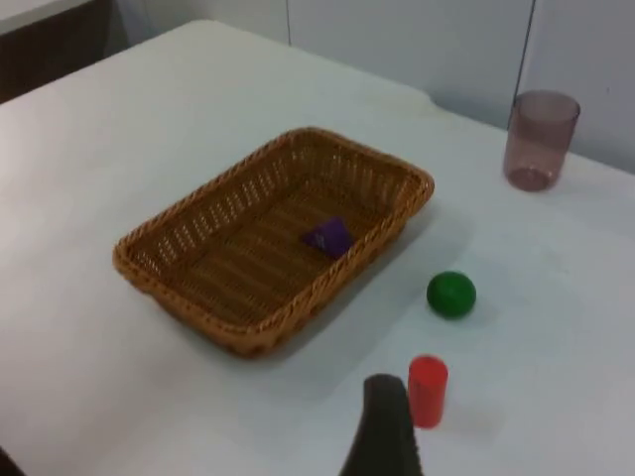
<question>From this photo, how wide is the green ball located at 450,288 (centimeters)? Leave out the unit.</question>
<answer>4.3</answer>
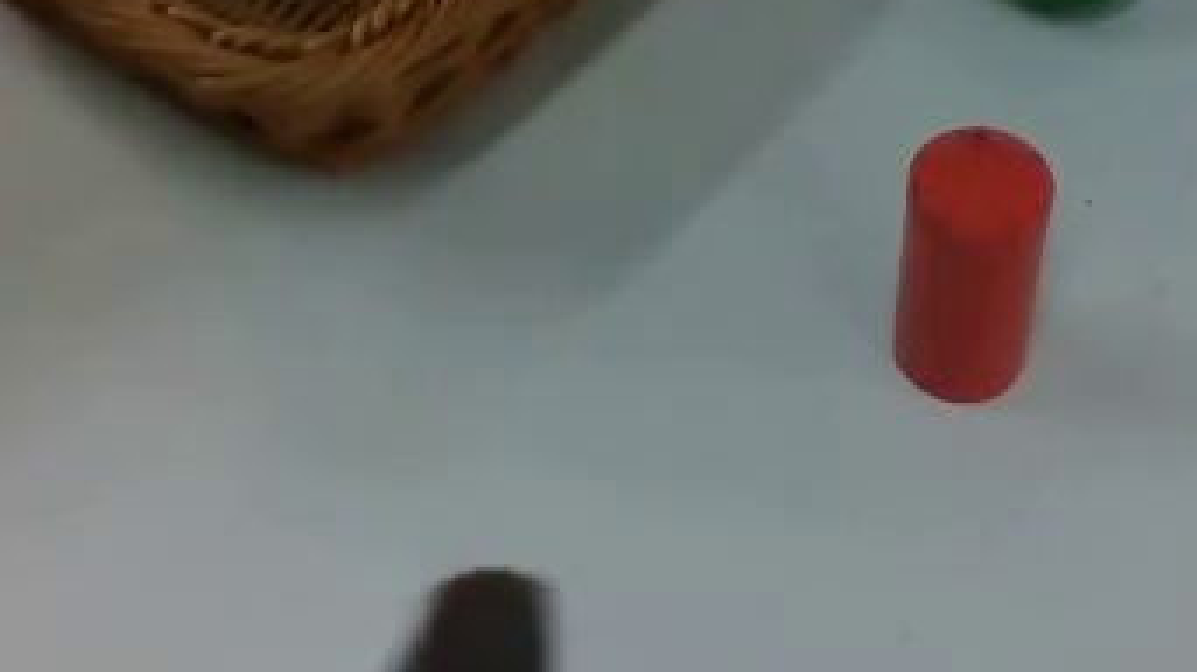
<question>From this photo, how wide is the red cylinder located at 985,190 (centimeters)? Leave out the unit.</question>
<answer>2.6</answer>
